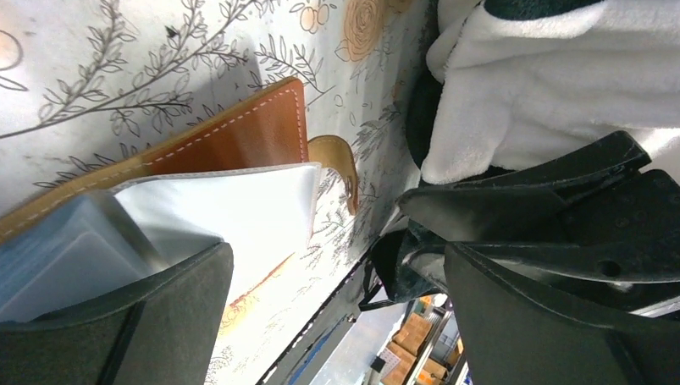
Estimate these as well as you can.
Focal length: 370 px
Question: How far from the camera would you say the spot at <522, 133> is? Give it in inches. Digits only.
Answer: 8.4

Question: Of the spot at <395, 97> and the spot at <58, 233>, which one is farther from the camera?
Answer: spot at <395, 97>

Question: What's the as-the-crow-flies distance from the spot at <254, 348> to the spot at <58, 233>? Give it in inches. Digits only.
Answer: 7.1

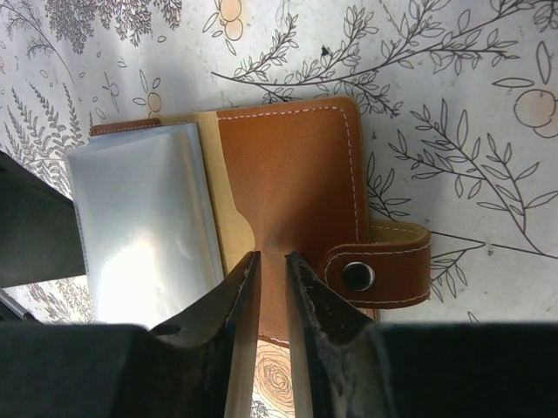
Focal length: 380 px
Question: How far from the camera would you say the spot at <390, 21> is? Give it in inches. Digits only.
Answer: 4.3

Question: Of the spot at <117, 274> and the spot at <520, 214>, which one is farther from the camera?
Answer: spot at <117, 274>

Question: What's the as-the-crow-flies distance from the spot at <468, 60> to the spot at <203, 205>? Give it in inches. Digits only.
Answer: 4.4

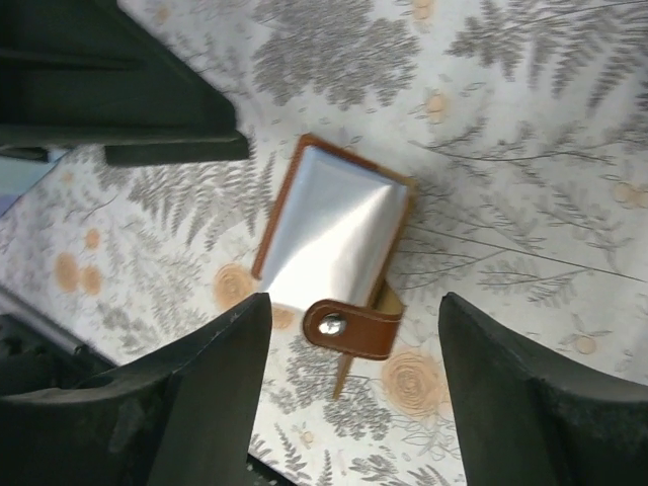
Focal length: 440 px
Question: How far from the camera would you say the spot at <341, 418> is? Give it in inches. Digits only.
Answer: 11.3

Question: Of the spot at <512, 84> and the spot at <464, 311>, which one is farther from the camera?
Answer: spot at <512, 84>

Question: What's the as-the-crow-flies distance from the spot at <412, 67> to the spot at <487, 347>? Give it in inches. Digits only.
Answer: 7.9

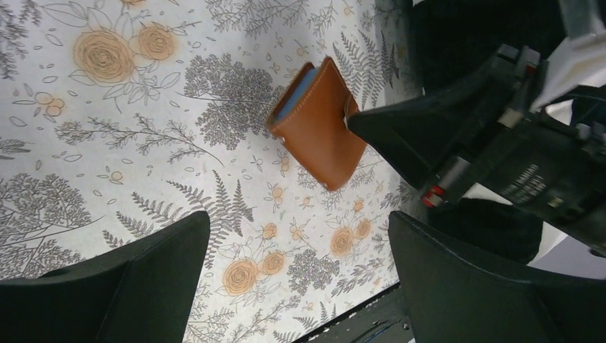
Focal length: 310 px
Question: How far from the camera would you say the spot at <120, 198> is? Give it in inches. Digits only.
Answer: 10.0

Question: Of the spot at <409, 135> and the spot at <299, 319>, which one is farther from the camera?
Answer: spot at <299, 319>

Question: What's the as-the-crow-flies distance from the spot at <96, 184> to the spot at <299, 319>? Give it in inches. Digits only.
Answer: 11.0

